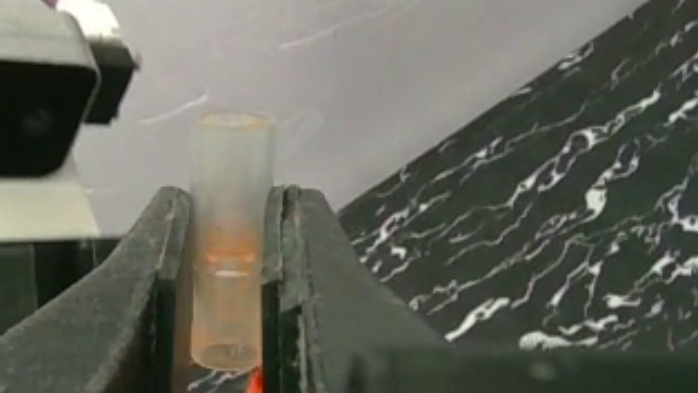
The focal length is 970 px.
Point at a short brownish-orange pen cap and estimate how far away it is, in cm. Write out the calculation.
Location: (230, 238)
Opposite edges: (230, 371), (234, 114)
Size in pixels = √((234 − 230)² + (371 − 114)²) = 257 px
Real size ≈ 3.9 cm
Distance = focal length × real size ÷ size in pixels = 970 × 3.9 ÷ 257 = 14.7 cm
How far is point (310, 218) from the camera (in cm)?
12.3
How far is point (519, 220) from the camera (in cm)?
70.3
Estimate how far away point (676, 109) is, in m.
0.728
